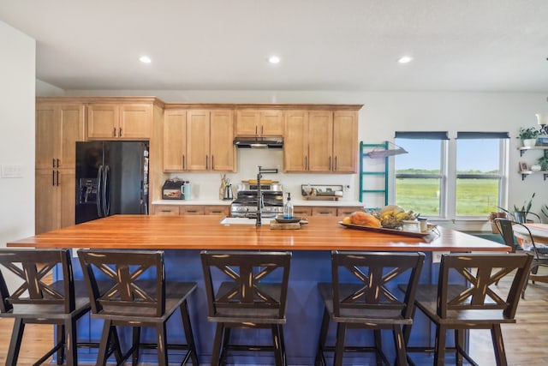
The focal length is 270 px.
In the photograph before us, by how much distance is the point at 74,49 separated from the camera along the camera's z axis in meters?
3.02

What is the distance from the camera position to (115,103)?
3.88 meters

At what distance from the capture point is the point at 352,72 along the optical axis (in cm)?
362

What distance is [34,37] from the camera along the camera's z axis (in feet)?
9.05

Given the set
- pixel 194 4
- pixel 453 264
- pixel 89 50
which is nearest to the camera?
pixel 453 264

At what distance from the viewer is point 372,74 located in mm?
3682

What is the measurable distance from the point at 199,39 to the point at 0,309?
2622 millimetres

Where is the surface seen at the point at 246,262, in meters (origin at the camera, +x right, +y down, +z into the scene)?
(-0.13, 0.37, 1.25)

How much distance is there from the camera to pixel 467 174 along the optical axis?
4621 millimetres

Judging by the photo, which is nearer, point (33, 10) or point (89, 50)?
point (33, 10)

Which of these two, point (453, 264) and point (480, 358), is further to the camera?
point (480, 358)

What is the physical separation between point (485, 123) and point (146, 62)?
208 inches

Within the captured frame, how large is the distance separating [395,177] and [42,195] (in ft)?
18.0

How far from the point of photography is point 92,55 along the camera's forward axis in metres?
3.16

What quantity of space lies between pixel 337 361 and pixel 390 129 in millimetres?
3943

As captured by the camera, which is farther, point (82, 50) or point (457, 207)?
point (457, 207)

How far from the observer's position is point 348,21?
2422 mm

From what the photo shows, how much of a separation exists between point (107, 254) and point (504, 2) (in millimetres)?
3268

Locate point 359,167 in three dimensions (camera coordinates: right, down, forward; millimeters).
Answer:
(1412, -255, 4457)

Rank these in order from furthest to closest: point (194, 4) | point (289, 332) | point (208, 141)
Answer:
point (208, 141) → point (194, 4) → point (289, 332)

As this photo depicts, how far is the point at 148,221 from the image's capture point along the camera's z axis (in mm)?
2289

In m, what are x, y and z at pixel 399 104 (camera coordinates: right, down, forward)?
(2.09, -1.31, 4.48)

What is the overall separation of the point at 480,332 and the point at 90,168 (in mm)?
4798
